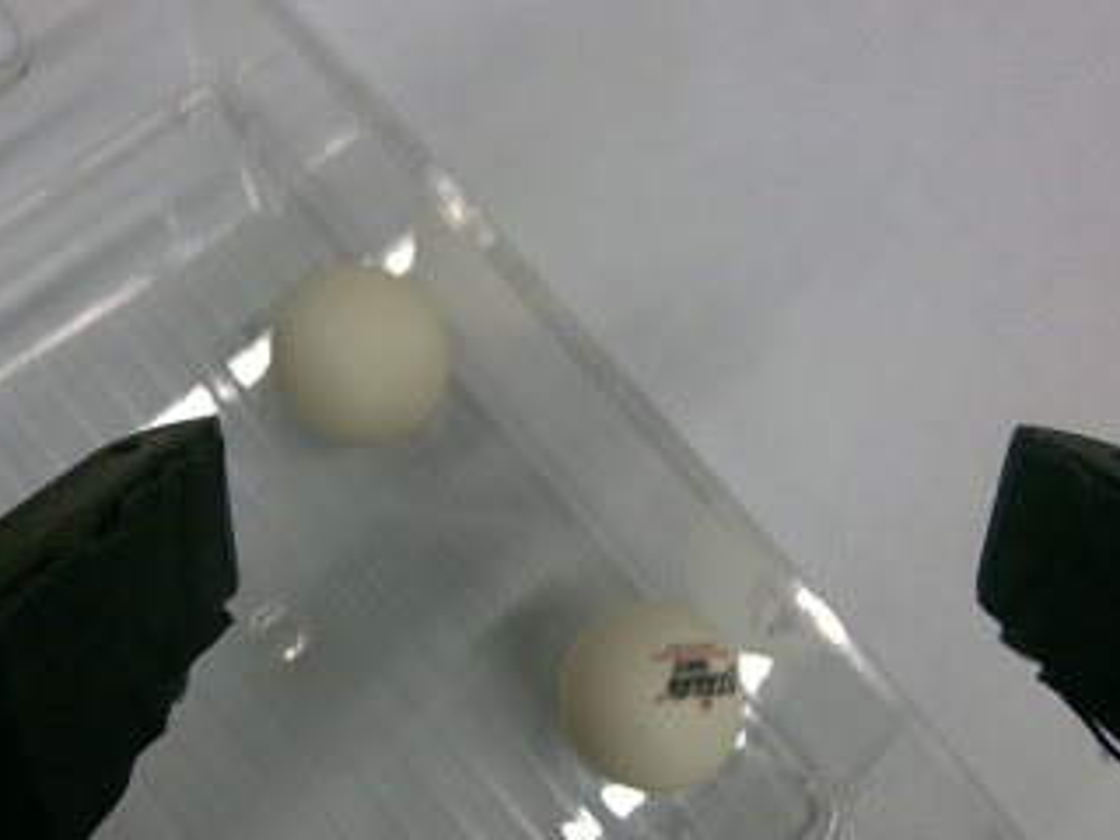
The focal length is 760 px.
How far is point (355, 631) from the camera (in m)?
0.183
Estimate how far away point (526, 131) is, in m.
0.209
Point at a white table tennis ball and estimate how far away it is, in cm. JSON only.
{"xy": [652, 698], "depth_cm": 14.6}
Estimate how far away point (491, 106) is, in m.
0.209
